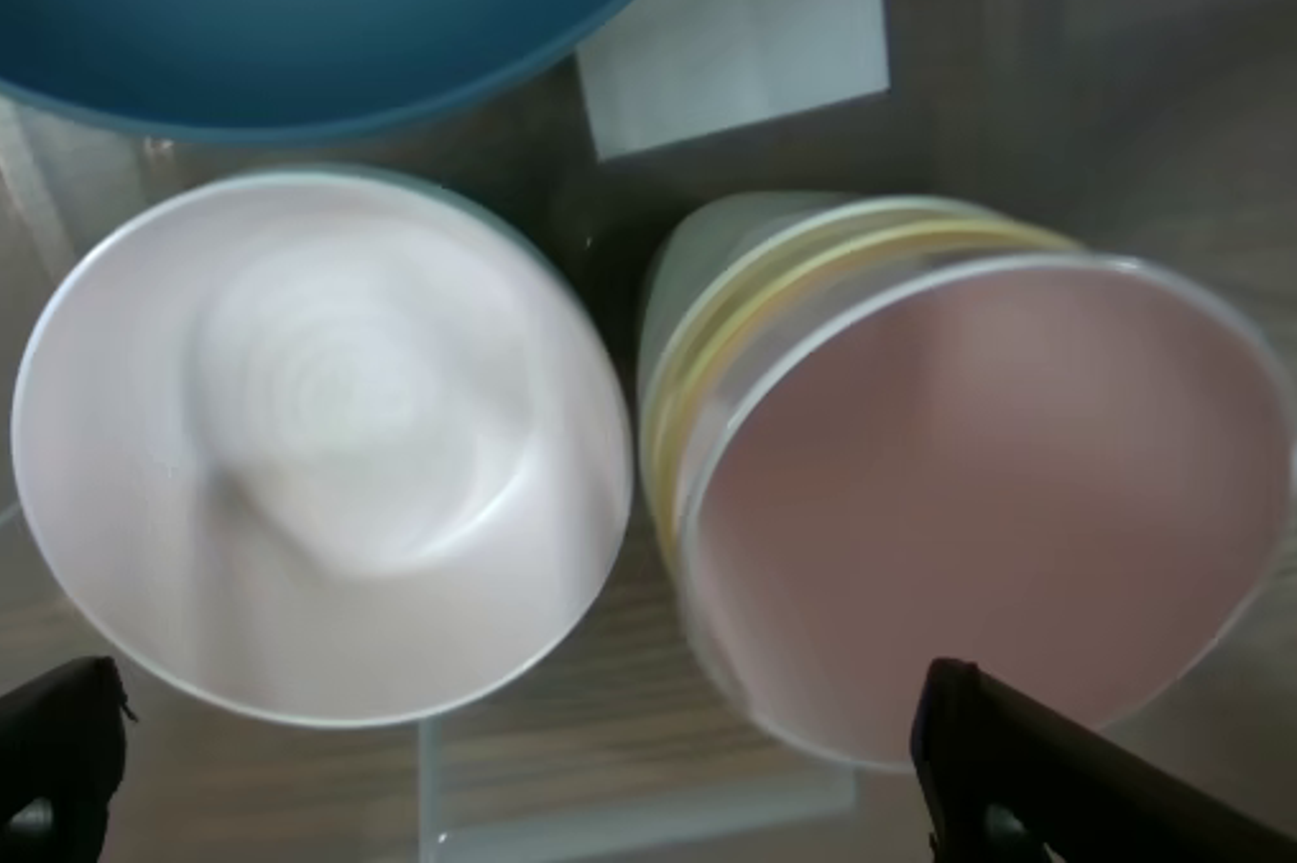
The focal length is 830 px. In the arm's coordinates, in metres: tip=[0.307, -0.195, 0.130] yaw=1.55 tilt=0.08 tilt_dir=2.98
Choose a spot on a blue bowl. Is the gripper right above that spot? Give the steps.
Blue bowl: pixel (185, 42)
Going straight down, the gripper lands at: (518, 337)
Error right in the picture ≈ -0.073 m
Error up in the picture ≈ 0.074 m
Picture right, in the arm's axes = (cos(yaw), sin(yaw)) = (cos(1.55), sin(1.55)) = (0.021, 1.000)
Picture up, in the arm's axes = (-sin(yaw), cos(yaw)) = (-1.000, 0.021)
Move = error right × picture right + error up × picture up = -0.073 × (0.021, 1.000) + 0.074 × (-1.000, 0.021) = (-0.076, -0.071) m
Target = tip + move = (0.307, -0.195) + (-0.076, -0.071) = (0.231, -0.266) m
Distance to move = √((-0.076)² + (-0.071)²) = 0.104 m
Lined up (within 0.02 m)? 0.104 ≥ 0.02, so no
